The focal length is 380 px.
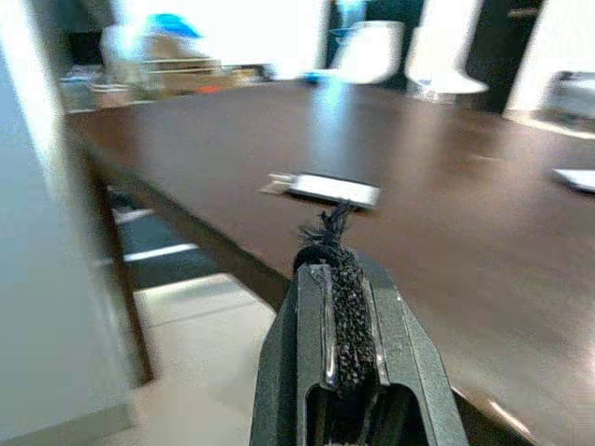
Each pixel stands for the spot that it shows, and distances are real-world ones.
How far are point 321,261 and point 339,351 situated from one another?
28 mm

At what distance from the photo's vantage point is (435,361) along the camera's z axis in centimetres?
6.9

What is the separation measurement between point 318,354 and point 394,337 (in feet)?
0.05

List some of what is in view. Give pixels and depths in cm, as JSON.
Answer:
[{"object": "keys", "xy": [325, 189], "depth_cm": 36.3}]

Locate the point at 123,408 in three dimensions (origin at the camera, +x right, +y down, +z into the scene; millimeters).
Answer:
(-365, 387, 797)

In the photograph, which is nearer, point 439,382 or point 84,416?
point 439,382

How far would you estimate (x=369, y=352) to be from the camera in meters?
0.07

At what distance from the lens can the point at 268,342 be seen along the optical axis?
7.9 cm

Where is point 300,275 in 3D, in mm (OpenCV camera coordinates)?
(1, 12, 87)

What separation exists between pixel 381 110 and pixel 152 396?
85.3 cm

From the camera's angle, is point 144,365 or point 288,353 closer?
point 288,353

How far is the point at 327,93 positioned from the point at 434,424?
84.8 cm

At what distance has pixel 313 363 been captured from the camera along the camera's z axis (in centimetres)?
6.7

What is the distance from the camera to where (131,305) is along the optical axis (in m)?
0.82

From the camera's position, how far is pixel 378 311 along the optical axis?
0.08 metres

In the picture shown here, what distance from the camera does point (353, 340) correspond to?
72mm

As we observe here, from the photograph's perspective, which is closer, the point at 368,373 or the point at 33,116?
the point at 368,373

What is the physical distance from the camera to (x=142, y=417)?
872mm
